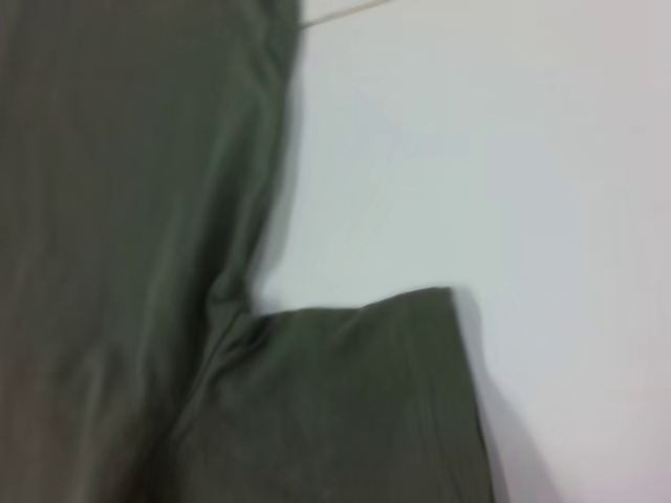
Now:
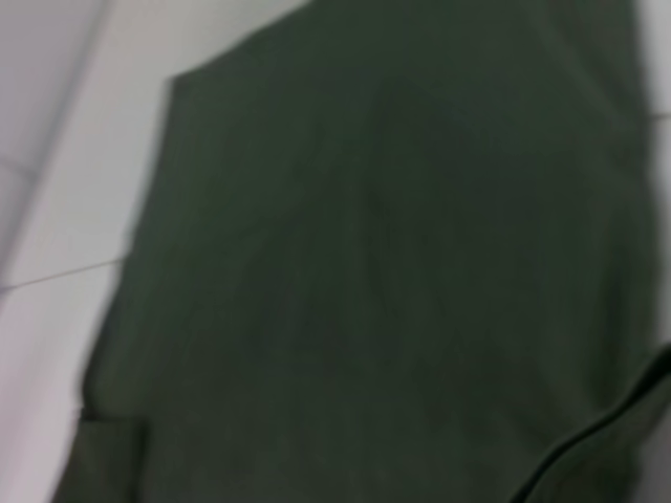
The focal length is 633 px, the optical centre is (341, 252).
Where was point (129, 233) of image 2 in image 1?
out of view
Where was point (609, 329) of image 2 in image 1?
[227, 252]
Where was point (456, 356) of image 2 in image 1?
[69, 302]
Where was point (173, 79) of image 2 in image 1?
out of view
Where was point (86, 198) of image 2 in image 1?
out of view
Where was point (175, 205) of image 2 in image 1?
out of view
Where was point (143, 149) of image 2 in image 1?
out of view
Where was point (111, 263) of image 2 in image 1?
out of view
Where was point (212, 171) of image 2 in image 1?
out of view
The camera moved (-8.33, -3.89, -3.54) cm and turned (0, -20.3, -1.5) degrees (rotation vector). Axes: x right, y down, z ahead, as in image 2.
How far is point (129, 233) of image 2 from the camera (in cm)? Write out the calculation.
In image 1: out of view, so can't triangulate
Estimated depth ≈ 69.2 cm
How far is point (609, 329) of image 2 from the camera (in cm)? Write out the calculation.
In image 1: (227, 252)
Lens distortion: small
Corrected for the turn = (227, 252) rotated by (0, 20.3, 1.5) degrees = (454, 252)
Shift in x = 454 - 609 = -155 px
Pixels from centre = 454 - 341 = 113 px
Depth = (focal length · move right - pixels from centre · move ahead) / shift = (633 · (-8.33) - 113 · (-3.54)) / (-155) = (-5272.89 - (-400.02)) / (-155) = -4872.87 / (-155) = 31.4 cm
